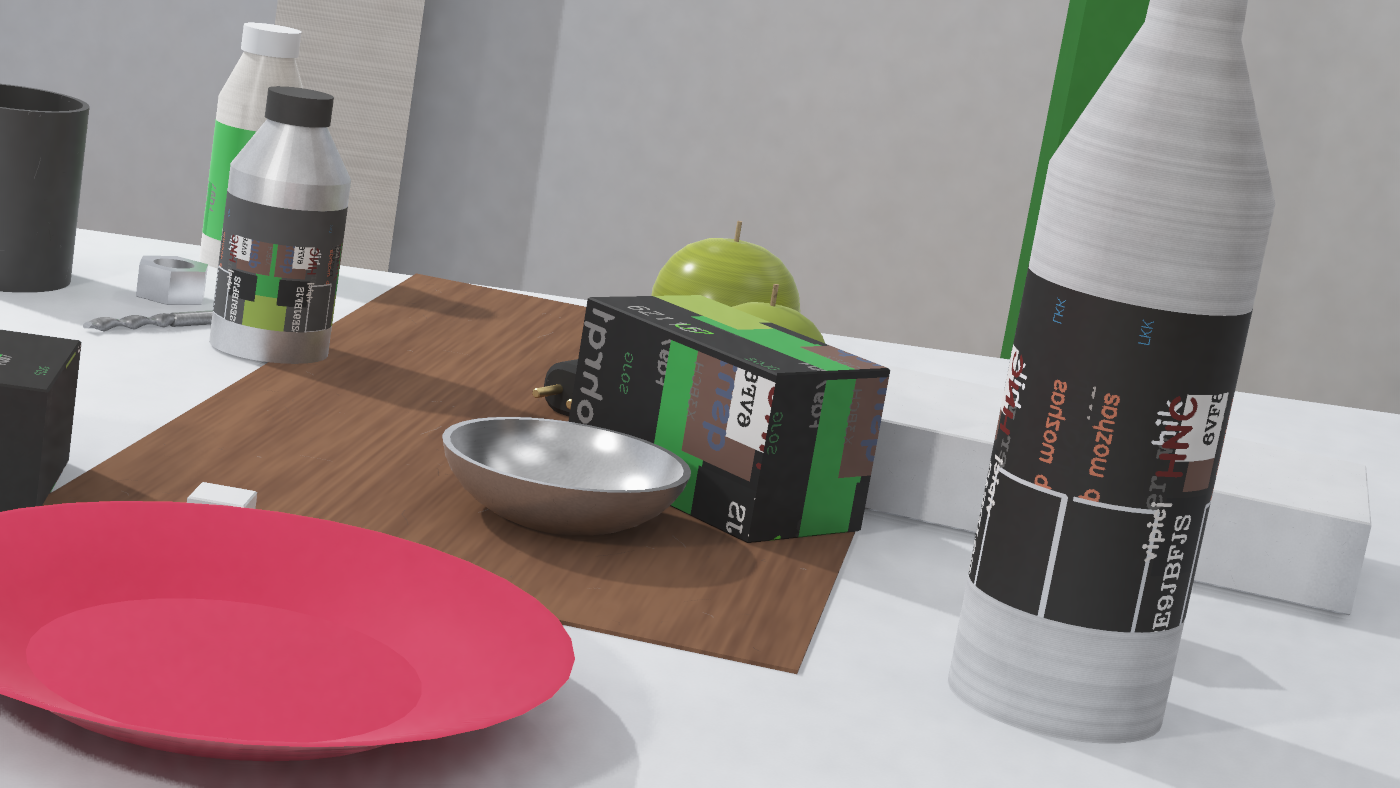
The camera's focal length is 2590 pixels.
The z-distance from the camera to the box at (736, 411) is 102.8 centimetres.
Relative to the camera, the spot at pixel (69, 100) sits at a depth of 127.4 centimetres.
Going straight from the nut at (171, 280) to the spot at pixel (19, 287) covers 7.2 centimetres.
Of the nut at (171, 280) and the bowl at (564, 465), the one with the larger depth is the nut.
The spot at pixel (331, 631) has a depth from the camera of 84.5 centimetres.
The segment joining the box at (736, 411) and the bowl at (564, 465) has a length of 7.7 centimetres.
